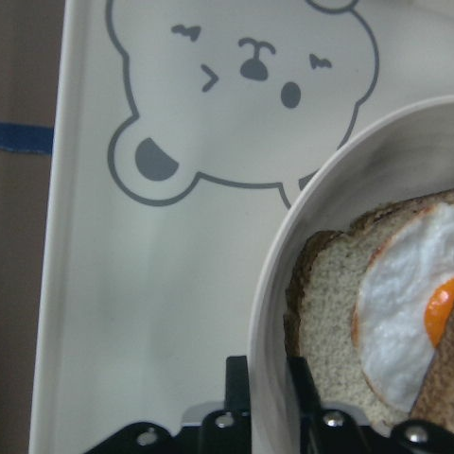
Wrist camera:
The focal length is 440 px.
What is the camera-relative position of the bread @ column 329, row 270, in centimetres, with the axes x right, y forward, z up?
=> (3.9, 17.7, -1.7)
What is the camera-relative position of the egg slice, in centimetres, with the axes x right, y forward, z up?
=> (7.2, 17.6, -2.1)
